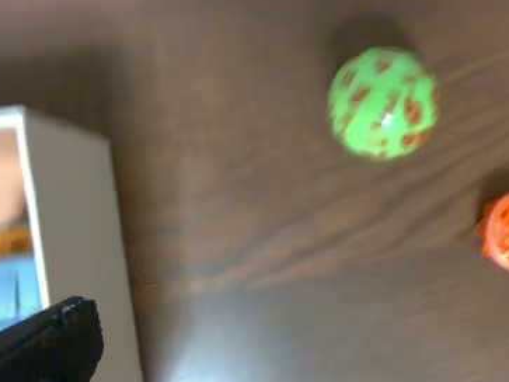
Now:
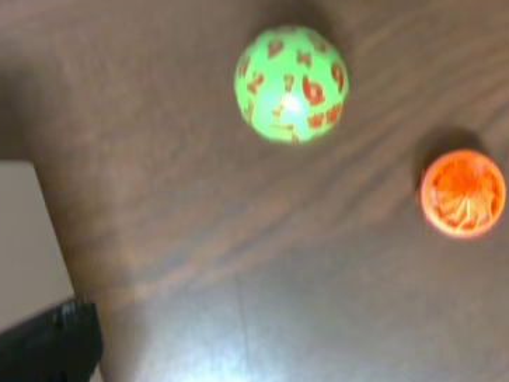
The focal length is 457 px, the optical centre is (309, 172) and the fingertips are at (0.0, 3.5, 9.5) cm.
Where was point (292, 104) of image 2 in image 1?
[392, 120]
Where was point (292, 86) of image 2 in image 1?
[396, 102]
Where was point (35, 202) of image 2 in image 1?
[105, 182]
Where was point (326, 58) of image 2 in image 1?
[429, 81]
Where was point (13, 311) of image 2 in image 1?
[86, 282]
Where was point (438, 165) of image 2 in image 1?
[506, 200]
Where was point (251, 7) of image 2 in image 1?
[344, 28]
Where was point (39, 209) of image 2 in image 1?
[107, 189]
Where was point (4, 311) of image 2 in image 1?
[81, 280]
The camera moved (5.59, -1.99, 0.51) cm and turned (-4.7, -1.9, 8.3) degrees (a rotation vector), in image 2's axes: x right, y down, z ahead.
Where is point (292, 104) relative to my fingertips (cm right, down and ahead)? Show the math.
In image 1: (392, 120)
Lens distortion: small
Corrected for the turn = (392, 120) rotated by (4.7, 1.9, -8.3) degrees = (398, 68)
Shift in x = 398 - 292 = 106 px
Pixels from centre = 398 - 309 = 89 px
Depth = (focal length × move right - pixels from centre × move ahead) / shift = (457 × 5.59 - 89 × 0.51) / 106 = (2554.63 - 45.39) / 106 = 2509.24 / 106 = 23.7 cm
Right of the camera = (x - centre x) × depth / focal length = (292 - 309) × 23.7 / 457 = -0.9 cm
Down from the camera = (y - centre y) × depth / focal length = (104 - 172) × 23.7 / 457 = -3.5 cm
Offset = (right, down, depth) - fingertips = (-0.9, -3.5, 23.7) - (0.0, 3.5, 9.5) = (-0.9, -7.0, 14.2) cm
Would the fingertips close on that exact spot? no
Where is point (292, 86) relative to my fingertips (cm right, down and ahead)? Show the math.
In image 1: (396, 102)
Lens distortion: small
Corrected for the turn = (396, 102) rotated by (4.7, 1.9, -8.3) degrees = (399, 49)
Shift in x = 399 - 292 = 107 px
Pixels from centre = 399 - 309 = 90 px
Depth = (focal length × move right - pixels from centre × move ahead) / shift = (457 × 5.59 - 90 × 0.51) / 107 = (2554.63 - 45.9) / 107 = 2508.73 / 107 = 23.4 cm
Right of the camera = (x - centre x) × depth / focal length = (292 - 309) × 23.4 / 457 = -0.9 cm
Down from the camera = (y - centre y) × depth / focal length = (86 - 172) × 23.4 / 457 = -4.4 cm
Offset = (right, down, depth) - fingertips = (-0.9, -4.4, 23.4) - (0.0, 3.5, 9.5) = (-0.9, -7.9, 13.9) cm
Would the fingertips close on that exact spot? no
